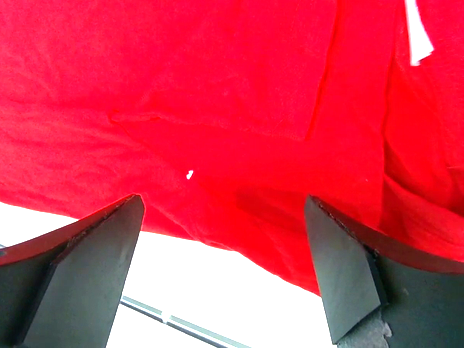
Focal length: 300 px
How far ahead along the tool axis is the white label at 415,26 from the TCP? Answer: 1.6 inches
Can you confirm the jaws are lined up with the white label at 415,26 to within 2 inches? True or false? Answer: False
